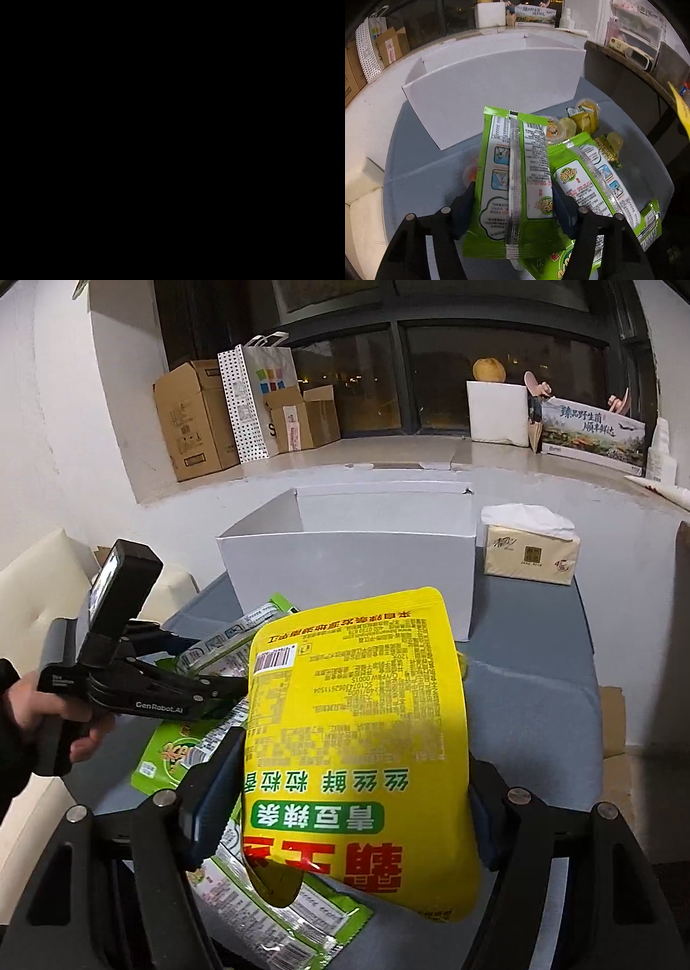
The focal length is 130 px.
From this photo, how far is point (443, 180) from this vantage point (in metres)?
0.160

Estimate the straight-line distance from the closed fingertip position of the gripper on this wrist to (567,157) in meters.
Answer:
0.062

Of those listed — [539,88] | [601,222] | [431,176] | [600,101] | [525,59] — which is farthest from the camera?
[600,101]

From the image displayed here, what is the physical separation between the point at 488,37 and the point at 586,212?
376 mm

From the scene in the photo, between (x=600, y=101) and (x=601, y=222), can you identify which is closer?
(x=601, y=222)

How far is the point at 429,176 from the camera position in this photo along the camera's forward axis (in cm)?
16.2

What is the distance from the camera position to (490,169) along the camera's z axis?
10.4cm

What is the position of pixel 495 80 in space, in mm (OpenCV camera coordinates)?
(-24, -84, 145)

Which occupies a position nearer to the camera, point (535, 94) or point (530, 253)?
point (530, 253)

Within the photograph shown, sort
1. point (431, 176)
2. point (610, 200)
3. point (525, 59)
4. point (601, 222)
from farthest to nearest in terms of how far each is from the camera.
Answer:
point (431, 176) → point (525, 59) → point (610, 200) → point (601, 222)

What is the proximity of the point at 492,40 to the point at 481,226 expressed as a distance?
369 millimetres

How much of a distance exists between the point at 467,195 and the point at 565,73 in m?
0.225

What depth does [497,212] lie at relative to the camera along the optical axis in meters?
0.086

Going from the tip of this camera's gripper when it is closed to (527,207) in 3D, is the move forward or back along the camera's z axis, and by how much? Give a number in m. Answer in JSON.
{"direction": "back", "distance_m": 0.040}

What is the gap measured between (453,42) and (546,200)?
0.461 m

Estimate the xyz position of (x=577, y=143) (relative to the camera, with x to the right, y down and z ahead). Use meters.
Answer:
(0.075, -0.007, 0.147)

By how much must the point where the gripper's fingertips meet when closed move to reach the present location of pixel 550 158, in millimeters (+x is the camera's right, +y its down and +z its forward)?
(39, -25, 12)

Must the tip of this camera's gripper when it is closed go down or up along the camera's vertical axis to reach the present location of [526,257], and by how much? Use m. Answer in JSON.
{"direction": "down", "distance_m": 0.041}

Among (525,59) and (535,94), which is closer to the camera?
(525,59)

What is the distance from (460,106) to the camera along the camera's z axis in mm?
149

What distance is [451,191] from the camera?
152mm

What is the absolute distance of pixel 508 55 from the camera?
0.124 m

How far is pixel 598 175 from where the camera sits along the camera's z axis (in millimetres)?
113

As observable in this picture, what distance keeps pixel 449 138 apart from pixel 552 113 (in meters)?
0.182

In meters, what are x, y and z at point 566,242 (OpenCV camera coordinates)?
(0.041, 0.074, 0.080)

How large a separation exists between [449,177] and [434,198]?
38 millimetres

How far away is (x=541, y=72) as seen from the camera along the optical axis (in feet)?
0.549
